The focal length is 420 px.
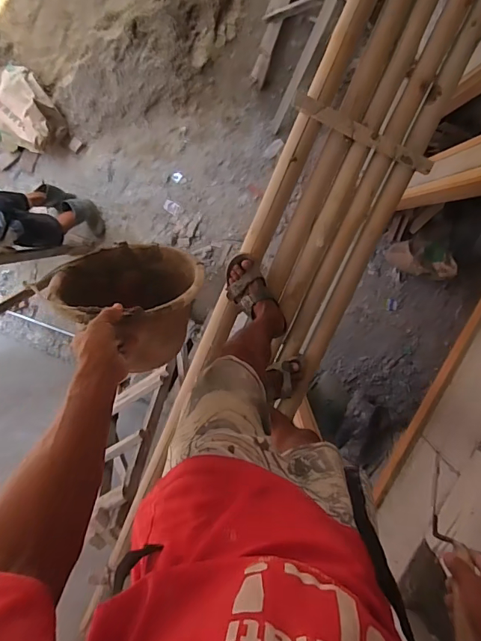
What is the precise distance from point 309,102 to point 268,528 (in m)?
1.051

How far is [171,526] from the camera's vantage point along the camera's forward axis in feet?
1.644

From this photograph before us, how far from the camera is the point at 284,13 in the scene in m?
2.087

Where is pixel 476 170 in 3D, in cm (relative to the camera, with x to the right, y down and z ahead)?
(79.3, -50.7, 132.9)

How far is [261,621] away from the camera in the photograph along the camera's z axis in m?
0.280

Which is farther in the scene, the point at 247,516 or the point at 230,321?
the point at 230,321

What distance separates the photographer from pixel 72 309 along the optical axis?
632 millimetres

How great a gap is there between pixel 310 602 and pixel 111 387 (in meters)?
0.324

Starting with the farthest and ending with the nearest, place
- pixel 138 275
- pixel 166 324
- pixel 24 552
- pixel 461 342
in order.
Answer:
1. pixel 461 342
2. pixel 138 275
3. pixel 166 324
4. pixel 24 552

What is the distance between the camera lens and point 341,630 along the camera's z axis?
29.9 centimetres

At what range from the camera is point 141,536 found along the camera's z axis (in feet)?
1.704

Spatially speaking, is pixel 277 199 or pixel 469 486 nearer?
pixel 469 486

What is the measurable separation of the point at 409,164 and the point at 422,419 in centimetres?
70.6

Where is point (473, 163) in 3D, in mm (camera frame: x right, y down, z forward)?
(903, -610, 1528)

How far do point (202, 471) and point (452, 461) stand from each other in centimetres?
65.4

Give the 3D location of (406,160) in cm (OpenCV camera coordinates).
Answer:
(46.9, -45.3, 112.7)

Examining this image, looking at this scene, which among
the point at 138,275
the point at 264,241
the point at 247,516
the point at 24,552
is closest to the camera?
the point at 24,552

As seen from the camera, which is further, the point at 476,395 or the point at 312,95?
the point at 312,95

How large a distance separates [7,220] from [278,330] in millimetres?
1790

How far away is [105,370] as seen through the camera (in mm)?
528

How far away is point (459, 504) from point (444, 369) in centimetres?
34.4

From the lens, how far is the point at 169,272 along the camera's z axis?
836mm

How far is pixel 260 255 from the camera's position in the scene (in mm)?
1187
